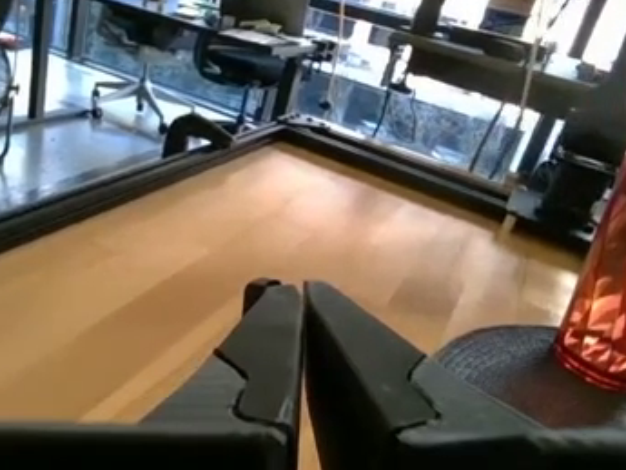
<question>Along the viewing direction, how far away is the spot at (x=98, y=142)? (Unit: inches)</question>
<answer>The depth is 97.0 inches.</answer>
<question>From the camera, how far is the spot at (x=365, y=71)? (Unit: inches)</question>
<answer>Somewhere near 113.3 inches.</answer>
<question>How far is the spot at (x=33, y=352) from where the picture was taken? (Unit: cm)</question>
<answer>Estimated at 32.0 centimetres.</answer>
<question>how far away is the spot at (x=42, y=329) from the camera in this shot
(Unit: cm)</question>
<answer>Somewhere near 34.1 centimetres.</answer>
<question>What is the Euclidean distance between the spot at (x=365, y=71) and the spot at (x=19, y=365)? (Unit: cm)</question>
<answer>Best guess: 274.3 centimetres.</answer>
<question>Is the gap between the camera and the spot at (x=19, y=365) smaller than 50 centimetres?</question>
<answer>Yep</answer>
